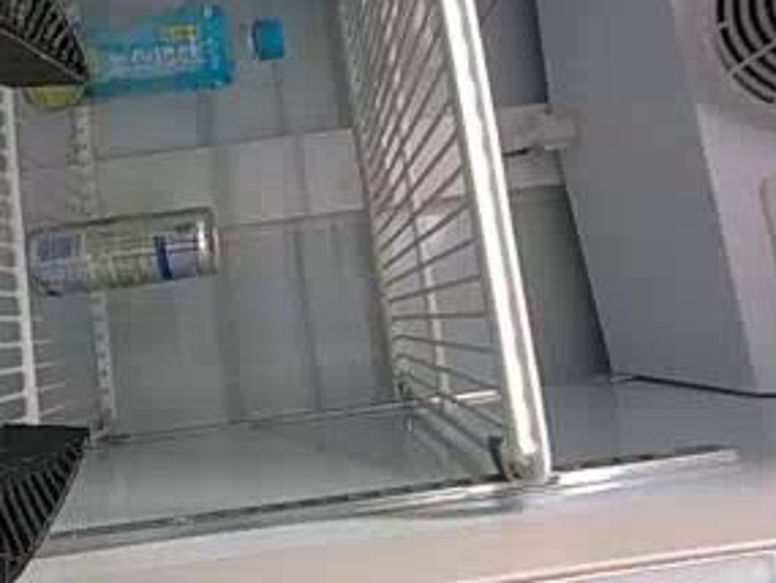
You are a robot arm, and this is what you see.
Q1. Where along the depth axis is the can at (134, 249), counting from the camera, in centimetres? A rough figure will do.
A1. 42 centimetres.

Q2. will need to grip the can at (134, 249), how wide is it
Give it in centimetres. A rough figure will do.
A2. 5 centimetres.

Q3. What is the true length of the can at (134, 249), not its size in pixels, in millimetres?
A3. 133 millimetres.

